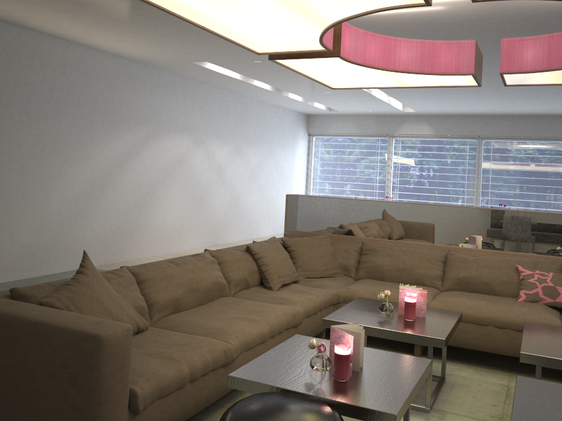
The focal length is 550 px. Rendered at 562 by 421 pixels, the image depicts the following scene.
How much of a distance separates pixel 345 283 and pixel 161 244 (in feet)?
13.0

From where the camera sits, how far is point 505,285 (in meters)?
3.98

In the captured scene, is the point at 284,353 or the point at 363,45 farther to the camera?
the point at 363,45

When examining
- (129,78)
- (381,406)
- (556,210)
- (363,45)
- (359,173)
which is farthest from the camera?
(359,173)

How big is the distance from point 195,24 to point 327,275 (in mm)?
2391

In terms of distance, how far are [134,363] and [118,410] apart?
285 mm

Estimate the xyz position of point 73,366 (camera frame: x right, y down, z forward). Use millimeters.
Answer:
(-712, 532, 1950)

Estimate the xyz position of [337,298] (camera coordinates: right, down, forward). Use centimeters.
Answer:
(41, 63, 401)

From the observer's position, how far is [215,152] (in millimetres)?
8673

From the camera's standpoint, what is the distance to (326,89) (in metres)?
8.22

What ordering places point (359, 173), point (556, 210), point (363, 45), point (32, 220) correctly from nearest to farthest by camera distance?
point (363, 45) → point (32, 220) → point (556, 210) → point (359, 173)

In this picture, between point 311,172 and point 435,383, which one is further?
point 311,172

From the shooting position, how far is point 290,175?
37.1ft

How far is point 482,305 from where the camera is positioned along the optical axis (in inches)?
147

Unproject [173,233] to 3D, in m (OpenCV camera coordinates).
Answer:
(-1.52, 0.33, 7.86)

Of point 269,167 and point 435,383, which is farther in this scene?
point 269,167

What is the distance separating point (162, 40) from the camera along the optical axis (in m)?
5.58

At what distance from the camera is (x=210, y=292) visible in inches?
132

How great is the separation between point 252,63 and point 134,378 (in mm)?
4969

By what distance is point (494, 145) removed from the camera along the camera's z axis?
34.4 ft

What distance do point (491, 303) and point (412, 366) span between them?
167cm

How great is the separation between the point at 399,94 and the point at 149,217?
4.11 metres

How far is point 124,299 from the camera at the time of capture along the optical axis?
8.67 ft
